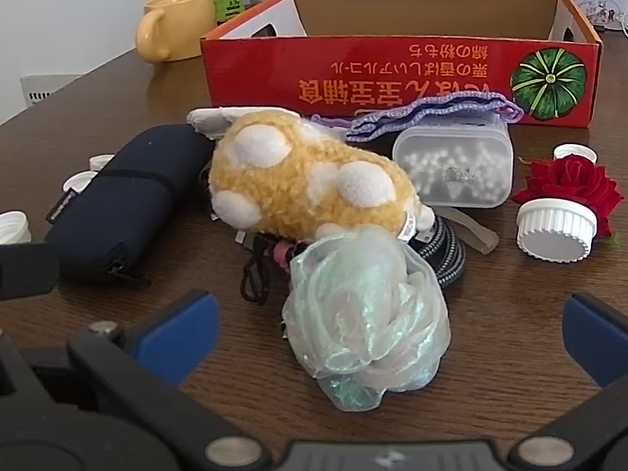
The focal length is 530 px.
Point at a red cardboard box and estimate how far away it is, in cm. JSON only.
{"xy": [329, 53], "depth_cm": 40.8}
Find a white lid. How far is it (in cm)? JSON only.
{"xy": [555, 230], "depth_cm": 24.0}
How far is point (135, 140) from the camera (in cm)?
34.2
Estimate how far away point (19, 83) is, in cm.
123.2
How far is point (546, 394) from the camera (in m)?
0.197
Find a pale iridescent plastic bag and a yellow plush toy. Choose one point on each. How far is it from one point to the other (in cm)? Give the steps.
Pale iridescent plastic bag: at (365, 310), depth ≈ 17.3 cm
Yellow plush toy: at (282, 178), depth ≈ 23.1 cm
Offset across the image ≈ 5.8 cm
Depth offset = 23.1 − 17.3 = 5.8 cm
Straight-line distance = √(offset across the image² + depth offset²) = √(5.8² + 5.8²) = 8.2 cm
